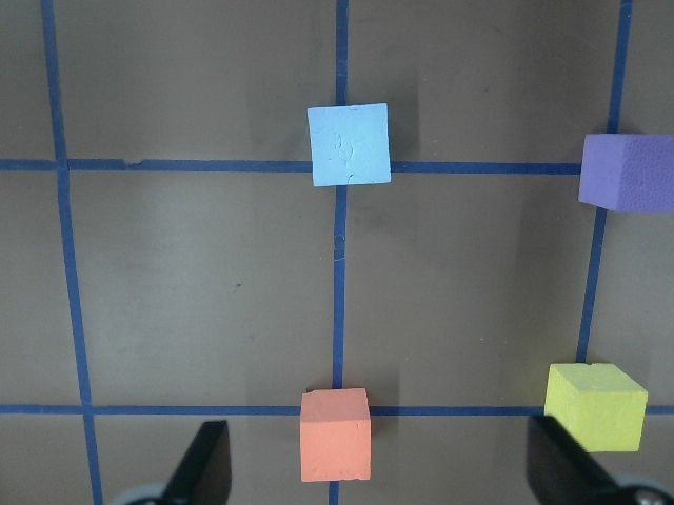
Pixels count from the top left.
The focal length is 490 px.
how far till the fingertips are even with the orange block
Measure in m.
0.252
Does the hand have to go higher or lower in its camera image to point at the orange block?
down
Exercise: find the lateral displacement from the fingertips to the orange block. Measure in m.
0.016 to the left
